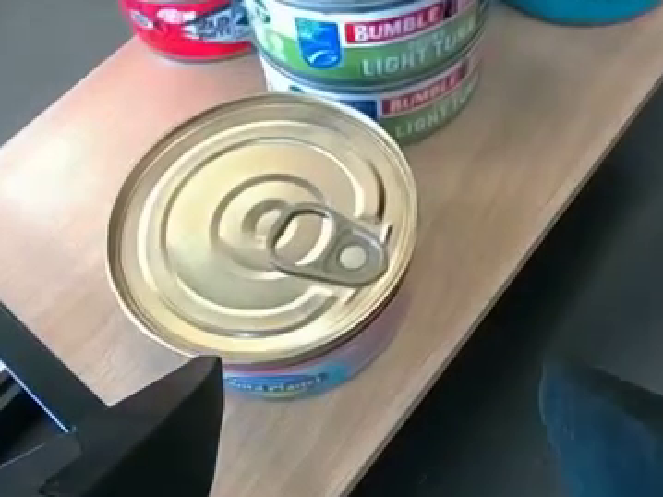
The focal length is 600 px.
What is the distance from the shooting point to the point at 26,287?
210mm

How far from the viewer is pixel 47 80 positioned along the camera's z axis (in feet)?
6.11

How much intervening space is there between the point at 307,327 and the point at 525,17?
168 mm

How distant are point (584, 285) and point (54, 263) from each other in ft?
0.90

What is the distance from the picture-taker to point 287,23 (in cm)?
18.5

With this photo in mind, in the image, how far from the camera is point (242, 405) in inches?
7.00

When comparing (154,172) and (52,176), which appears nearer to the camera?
(154,172)

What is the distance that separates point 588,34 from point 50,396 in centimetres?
23.0

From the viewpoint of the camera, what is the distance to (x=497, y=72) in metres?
0.23

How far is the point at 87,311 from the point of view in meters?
0.20

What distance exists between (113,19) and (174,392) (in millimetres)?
2142

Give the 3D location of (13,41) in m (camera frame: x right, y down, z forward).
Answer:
(-1.042, -0.676, 1.974)

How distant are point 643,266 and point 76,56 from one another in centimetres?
193.8

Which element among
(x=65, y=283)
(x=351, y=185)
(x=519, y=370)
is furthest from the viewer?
(x=519, y=370)

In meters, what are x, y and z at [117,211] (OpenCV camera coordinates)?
(-0.058, -0.010, 0.163)

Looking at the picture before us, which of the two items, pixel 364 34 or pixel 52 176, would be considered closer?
pixel 364 34

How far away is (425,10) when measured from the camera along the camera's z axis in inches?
6.81

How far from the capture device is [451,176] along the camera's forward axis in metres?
0.21

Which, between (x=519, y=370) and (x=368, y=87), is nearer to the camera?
(x=368, y=87)

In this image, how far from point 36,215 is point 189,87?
7.9cm

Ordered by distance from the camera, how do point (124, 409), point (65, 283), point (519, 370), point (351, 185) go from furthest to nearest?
point (519, 370) > point (65, 283) > point (351, 185) > point (124, 409)

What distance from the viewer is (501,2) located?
247mm

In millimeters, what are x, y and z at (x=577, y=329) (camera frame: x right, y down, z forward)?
(135, 45, 328)
